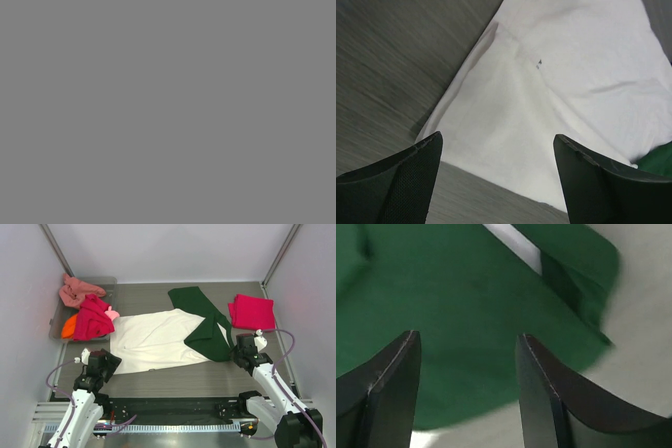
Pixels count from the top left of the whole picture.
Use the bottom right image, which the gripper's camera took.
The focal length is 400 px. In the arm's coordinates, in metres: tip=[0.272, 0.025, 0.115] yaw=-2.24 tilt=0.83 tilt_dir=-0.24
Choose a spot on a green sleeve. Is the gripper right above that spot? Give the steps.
Green sleeve: pixel (400, 256)
Spot straight below the gripper: (534, 308)
Error right in the image ≈ -0.092 m
Error up in the image ≈ 0.028 m
Image right, in the arm's axes = (cos(yaw), sin(yaw)) = (cos(-2.24), sin(-2.24)) = (-0.620, -0.784)
Image up, in the arm's axes = (-sin(yaw), cos(yaw)) = (0.784, -0.620)
Move = error right * image right + error up * image up = -0.092 * (-0.620, -0.784) + 0.028 * (0.784, -0.620) = (0.079, 0.055) m
Goal = tip + move = (0.272, 0.025) + (0.079, 0.055) = (0.351, 0.080) m
Distance to move = sqrt(0.079^2 + 0.055^2) = 0.096 m
Lined up (within 0.02 m)? 0.096 >= 0.02, so no
